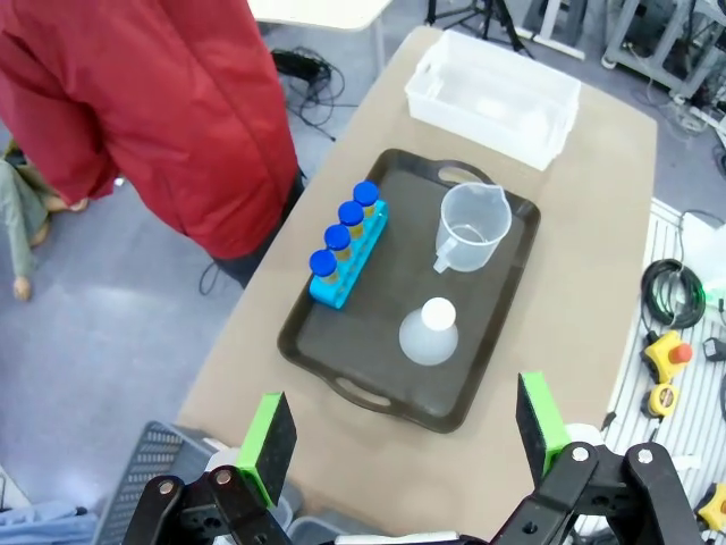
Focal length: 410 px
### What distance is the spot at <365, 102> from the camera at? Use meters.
Roughly 0.751 meters from the viewpoint.

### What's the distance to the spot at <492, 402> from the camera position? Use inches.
Its depth is about 22.0 inches.

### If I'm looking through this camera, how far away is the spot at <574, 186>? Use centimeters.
That's 66.8 centimeters.

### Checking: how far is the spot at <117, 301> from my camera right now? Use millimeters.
Somewhere near 1631 millimeters.

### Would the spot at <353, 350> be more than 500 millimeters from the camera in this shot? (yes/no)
Yes.

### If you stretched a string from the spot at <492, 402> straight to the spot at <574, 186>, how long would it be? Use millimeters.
Around 410 millimeters.

